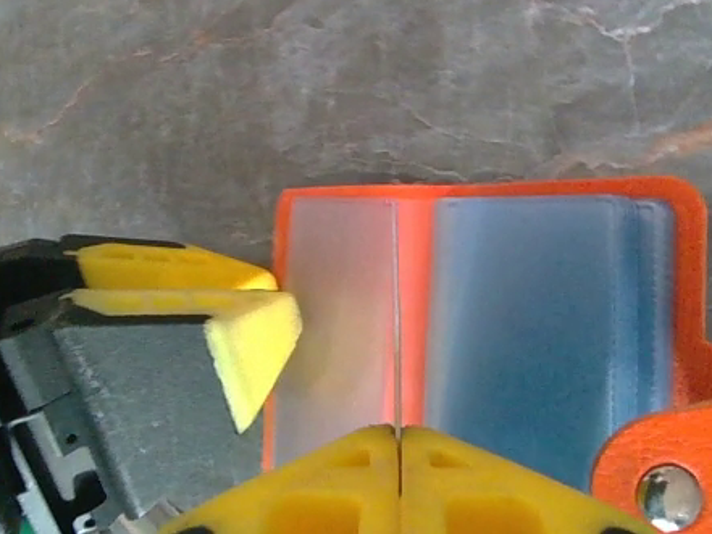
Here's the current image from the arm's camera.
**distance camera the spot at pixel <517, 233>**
6.1in.

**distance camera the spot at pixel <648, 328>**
5.3in.

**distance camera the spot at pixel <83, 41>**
12.7in.

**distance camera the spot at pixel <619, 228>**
5.2in.

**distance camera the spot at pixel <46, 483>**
6.7in.

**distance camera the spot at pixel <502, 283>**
6.2in.

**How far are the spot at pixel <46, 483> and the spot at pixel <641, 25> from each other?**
7.3in.

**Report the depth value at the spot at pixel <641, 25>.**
5.5in.

